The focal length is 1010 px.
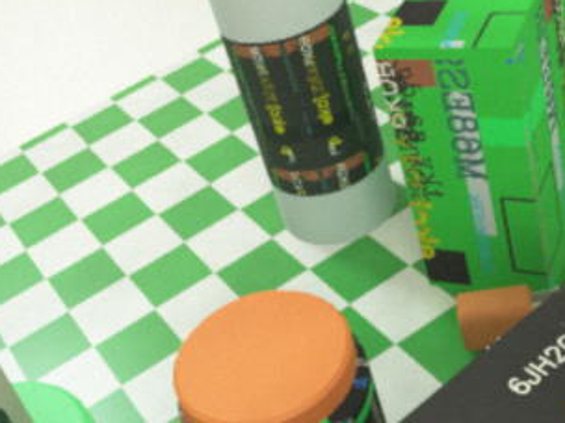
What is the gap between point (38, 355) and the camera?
2.079ft

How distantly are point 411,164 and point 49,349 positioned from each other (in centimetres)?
26.1

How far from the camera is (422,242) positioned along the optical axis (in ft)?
1.872

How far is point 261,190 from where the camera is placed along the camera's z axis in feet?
2.328

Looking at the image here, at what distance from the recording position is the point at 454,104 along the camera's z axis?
49.8 cm

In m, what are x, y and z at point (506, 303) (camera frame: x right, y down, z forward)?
(0.114, 0.047, 0.526)

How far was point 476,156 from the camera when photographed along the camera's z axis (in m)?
0.514

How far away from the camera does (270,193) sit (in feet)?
2.307

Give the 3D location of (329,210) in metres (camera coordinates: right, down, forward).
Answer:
(0.029, -0.001, 0.626)

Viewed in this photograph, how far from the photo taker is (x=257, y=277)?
0.638 meters

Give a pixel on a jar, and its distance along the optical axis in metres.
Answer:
(274, 403), 0.421 metres

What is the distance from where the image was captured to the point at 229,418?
1.380ft
